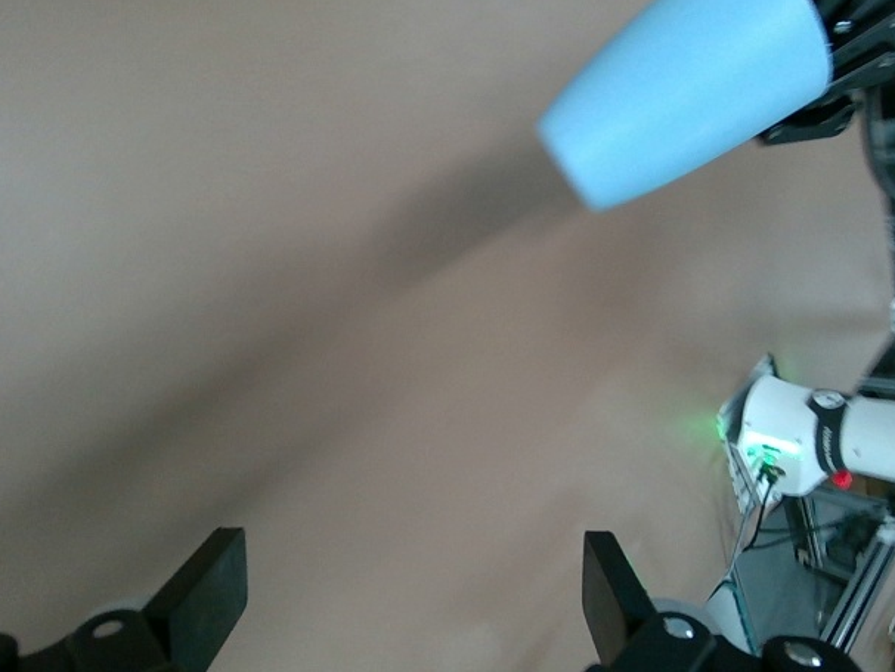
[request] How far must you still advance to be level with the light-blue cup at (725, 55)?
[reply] about 10.7 centimetres
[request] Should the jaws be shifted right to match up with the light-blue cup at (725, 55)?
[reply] yes
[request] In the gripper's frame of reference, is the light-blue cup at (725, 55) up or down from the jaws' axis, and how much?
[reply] 17.4 centimetres up
